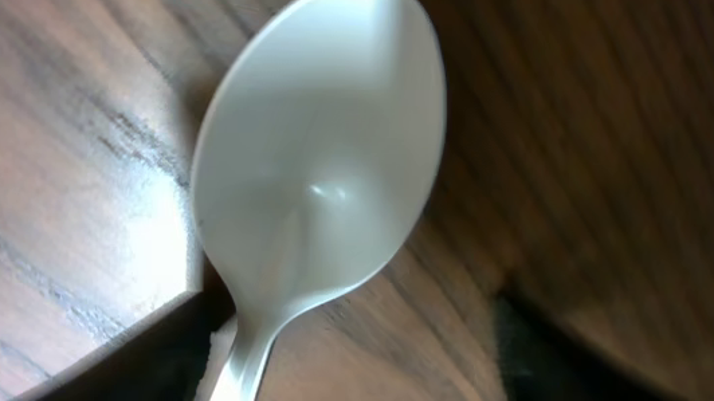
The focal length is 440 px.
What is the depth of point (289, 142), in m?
0.074
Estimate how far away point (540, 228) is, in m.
0.086
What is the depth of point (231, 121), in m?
0.071
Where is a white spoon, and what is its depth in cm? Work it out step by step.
Pixel: (316, 160)
Edge pixels: (203, 124), (394, 251)
Span in pixels = sqrt((394 - 203)**2 + (251 - 124)**2) = 229 px
Physical span ~ 4.0 cm
Depth = focal length * physical span / span in pixels = 440 * 4.0 / 229 = 7.7 cm
